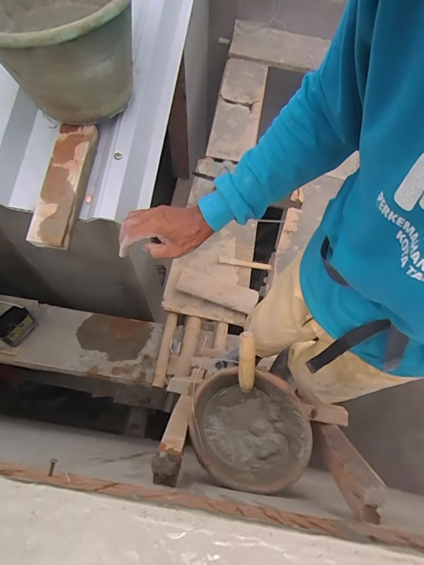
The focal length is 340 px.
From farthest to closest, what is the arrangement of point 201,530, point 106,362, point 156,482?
point 106,362
point 156,482
point 201,530

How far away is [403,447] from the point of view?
146.0 centimetres

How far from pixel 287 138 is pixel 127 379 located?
5.322 feet

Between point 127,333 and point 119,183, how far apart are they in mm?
1358

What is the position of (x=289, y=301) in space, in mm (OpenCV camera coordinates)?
(148, 37, 642)

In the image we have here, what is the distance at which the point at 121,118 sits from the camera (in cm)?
61.6

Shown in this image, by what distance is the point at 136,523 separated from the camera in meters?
0.268

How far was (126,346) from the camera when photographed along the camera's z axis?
72.22 inches

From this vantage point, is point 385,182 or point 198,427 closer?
point 385,182

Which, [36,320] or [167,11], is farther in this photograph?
[36,320]

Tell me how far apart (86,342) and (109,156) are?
1385mm

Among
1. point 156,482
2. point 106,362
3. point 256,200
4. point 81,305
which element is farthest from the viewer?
point 81,305

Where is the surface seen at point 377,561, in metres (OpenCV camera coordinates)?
(0.133, 0.224, 0.264)

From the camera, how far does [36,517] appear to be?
0.269 metres

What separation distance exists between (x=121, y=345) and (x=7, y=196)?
52.76 inches

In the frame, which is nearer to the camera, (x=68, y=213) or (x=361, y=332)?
(x=361, y=332)

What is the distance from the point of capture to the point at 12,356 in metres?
1.717

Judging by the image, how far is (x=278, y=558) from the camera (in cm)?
26.3

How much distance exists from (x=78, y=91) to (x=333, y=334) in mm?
546

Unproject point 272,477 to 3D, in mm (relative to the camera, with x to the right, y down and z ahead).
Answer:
(122, 390, 664)

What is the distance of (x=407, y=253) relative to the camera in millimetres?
270

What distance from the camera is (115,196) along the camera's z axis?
608 millimetres

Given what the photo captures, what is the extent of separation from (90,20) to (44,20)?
26.6 cm
